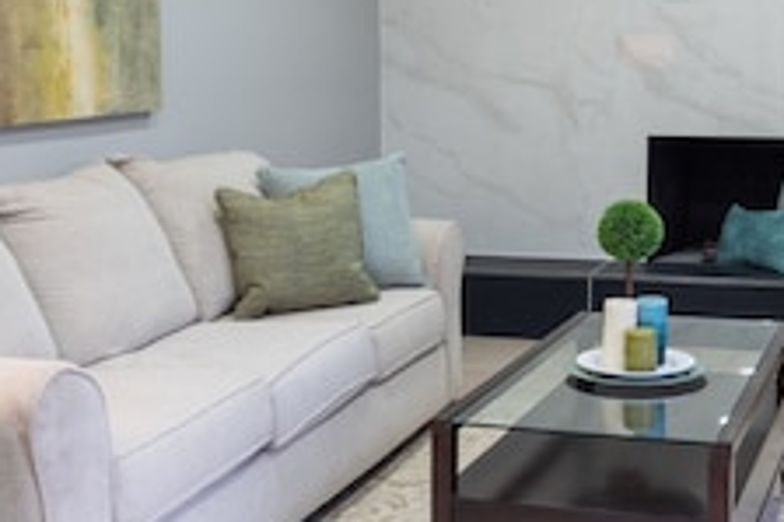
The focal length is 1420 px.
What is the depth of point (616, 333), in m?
3.264
